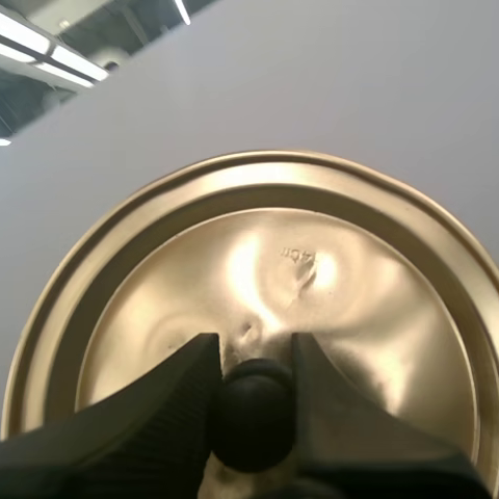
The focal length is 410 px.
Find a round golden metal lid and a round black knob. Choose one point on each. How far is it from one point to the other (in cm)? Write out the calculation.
Round golden metal lid: at (254, 248), depth ≈ 14.2 cm
Round black knob: at (252, 410), depth ≈ 10.8 cm
Difference in the image plane ≈ 4.3 cm
Depth difference = 14.2 − 10.8 = 3.4 cm
Straight-line distance = √(difference in the image plane² + depth difference²) = √(4.3² + 3.4²) = 5.5 cm
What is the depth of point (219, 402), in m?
0.11
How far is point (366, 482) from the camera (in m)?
0.05
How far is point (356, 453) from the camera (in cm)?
5.4
